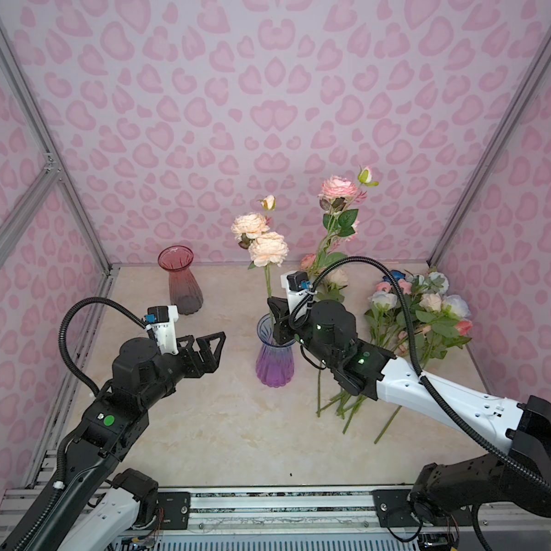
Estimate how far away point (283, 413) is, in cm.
89.6
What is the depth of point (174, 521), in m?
0.733
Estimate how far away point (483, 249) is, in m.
1.017
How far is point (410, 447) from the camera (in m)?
0.840
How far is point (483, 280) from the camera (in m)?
1.023
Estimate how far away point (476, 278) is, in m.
1.046
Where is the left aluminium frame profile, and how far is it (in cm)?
(46, 177), 89.3 cm
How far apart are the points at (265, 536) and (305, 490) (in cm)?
12.8
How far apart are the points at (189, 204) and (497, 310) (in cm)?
95.6
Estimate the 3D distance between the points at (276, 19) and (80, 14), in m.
0.419
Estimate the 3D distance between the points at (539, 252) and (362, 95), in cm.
58.4
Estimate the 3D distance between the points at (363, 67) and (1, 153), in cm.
85.9
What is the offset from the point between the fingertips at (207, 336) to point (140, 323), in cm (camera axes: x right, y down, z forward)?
-10.4, -3.7, -11.1
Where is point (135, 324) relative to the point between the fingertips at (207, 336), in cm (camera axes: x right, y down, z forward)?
-11.1, -3.7, -11.7
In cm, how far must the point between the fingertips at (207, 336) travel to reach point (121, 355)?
22.5
